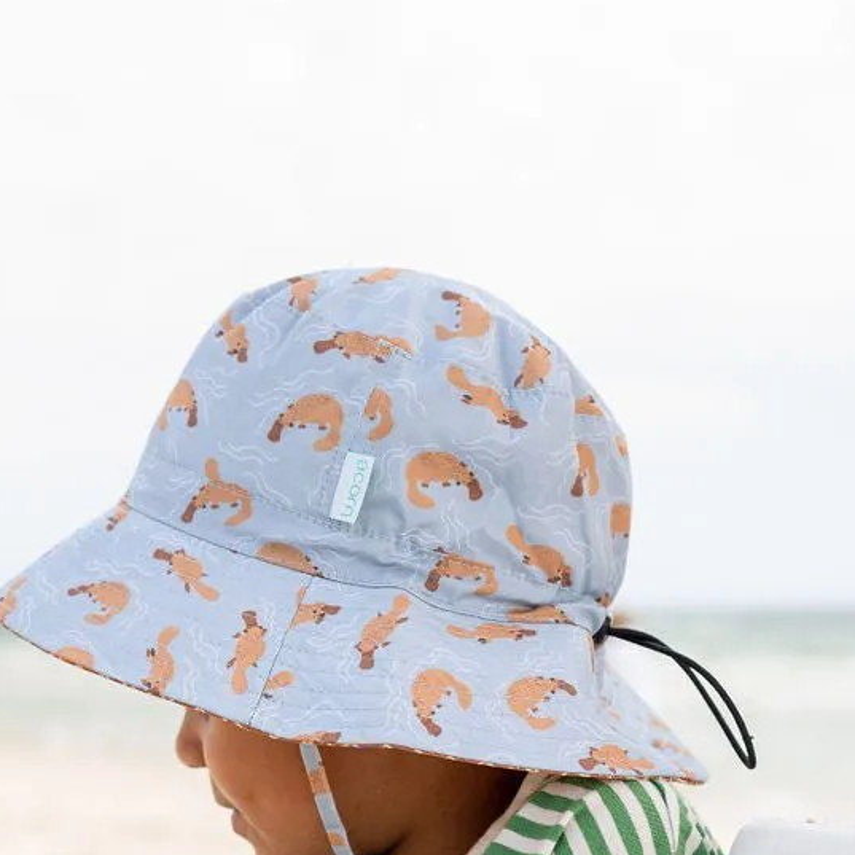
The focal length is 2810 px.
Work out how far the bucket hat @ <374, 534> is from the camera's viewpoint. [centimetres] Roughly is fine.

111

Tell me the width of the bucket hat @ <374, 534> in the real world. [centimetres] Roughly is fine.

27

